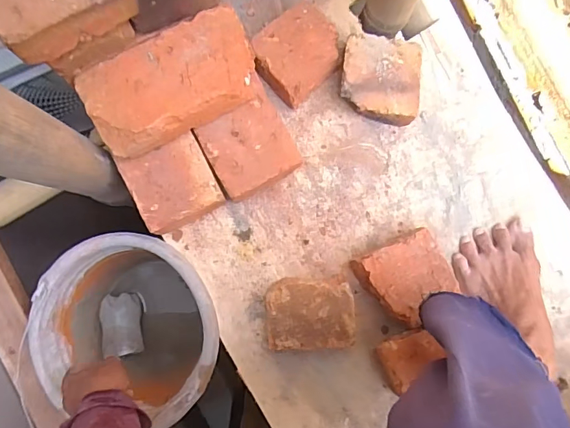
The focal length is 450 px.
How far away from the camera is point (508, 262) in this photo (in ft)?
1.781

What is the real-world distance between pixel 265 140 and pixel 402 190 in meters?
0.191

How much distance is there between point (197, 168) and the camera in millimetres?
525

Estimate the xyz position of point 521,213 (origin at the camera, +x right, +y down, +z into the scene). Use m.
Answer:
(0.303, -0.001, 0.572)

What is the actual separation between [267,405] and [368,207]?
27.7 centimetres

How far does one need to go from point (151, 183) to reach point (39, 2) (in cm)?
20.9

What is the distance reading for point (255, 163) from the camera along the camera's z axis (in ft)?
1.719

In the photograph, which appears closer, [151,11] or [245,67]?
[151,11]

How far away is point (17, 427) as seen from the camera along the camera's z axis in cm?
51.7

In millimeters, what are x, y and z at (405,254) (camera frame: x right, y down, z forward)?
(141, 47, 521)

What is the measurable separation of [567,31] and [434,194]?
1.287ft

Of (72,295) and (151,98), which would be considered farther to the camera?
(72,295)

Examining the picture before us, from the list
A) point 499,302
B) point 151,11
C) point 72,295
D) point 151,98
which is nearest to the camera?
point 151,11

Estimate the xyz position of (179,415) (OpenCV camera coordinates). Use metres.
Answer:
(-0.131, 0.249, 0.552)

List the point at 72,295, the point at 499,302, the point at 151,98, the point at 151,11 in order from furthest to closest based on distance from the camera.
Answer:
the point at 72,295 > the point at 499,302 > the point at 151,98 > the point at 151,11

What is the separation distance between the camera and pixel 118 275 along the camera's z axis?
2.251 feet

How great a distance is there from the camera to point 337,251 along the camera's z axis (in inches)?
22.32

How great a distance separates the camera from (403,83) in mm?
540

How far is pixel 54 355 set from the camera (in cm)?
60.1

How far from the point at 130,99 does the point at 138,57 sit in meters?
0.047

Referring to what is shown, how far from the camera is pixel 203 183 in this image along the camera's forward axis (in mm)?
523

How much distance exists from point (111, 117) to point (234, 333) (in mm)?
291

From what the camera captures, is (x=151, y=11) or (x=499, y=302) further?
(x=499, y=302)
